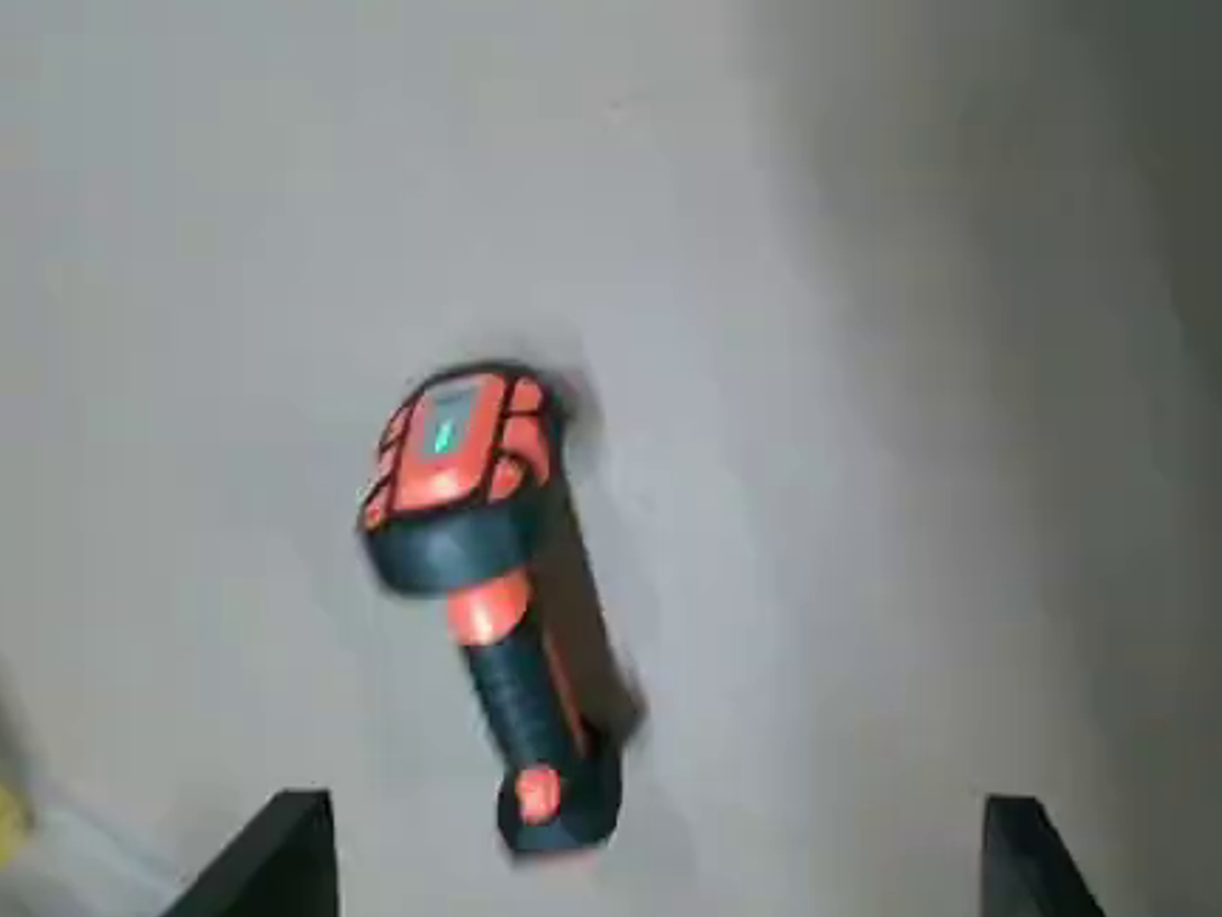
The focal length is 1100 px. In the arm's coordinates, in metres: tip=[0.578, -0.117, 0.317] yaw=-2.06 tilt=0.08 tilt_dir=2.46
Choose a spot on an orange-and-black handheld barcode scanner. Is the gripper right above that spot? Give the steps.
Orange-and-black handheld barcode scanner: at (456, 510)
Where the gripper would land: (728, 427)
Error right in the picture ≈ -0.093 m
Error up in the picture ≈ -0.014 m
Picture right, in the arm's axes = (cos(yaw), sin(yaw)) = (cos(-2.06), sin(-2.06)) = (-0.470, -0.883)
Picture up, in the arm's axes = (-sin(yaw), cos(yaw)) = (0.883, -0.470)
Move = error right × picture right + error up × picture up = -0.093 × (-0.470, -0.883) + (-0.014) × (0.883, -0.470) = (0.031, 0.089) m
Target = tip + move = (0.578, -0.117) + (0.031, 0.089) = (0.609, -0.028) m
Length of the move = √(0.031² + 0.089²) = 0.094 m
Lined up (within 0.02 m)? 0.094 ≥ 0.02, so no
